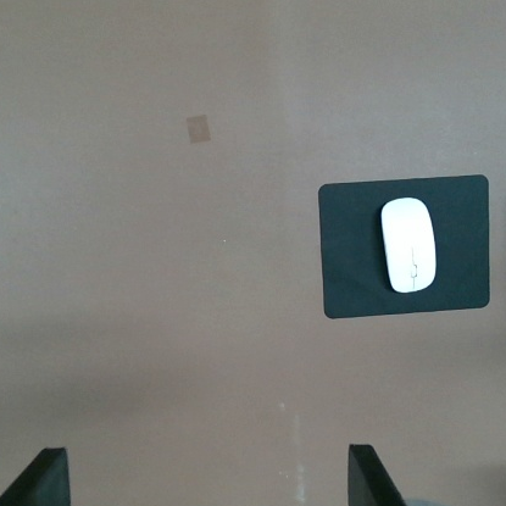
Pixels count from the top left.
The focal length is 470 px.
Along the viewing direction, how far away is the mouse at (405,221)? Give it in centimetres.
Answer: 54.9
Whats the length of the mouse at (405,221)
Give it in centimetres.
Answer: 11.1
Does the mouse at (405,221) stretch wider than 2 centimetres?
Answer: Yes
